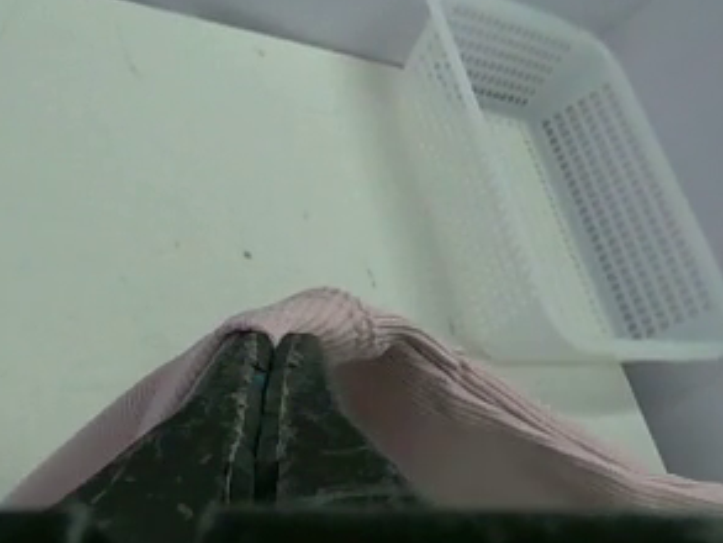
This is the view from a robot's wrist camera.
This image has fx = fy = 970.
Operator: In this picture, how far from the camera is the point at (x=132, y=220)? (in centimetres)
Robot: Approximately 62.9 centimetres
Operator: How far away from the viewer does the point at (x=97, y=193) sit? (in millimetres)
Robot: Approximately 623 millimetres
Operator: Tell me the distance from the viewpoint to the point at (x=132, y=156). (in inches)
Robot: Approximately 25.8 inches
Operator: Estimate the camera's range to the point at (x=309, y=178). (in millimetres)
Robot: Approximately 759 millimetres
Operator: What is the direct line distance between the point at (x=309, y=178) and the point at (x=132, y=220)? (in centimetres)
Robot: Approximately 17.4 centimetres
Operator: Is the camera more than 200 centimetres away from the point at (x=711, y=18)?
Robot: No
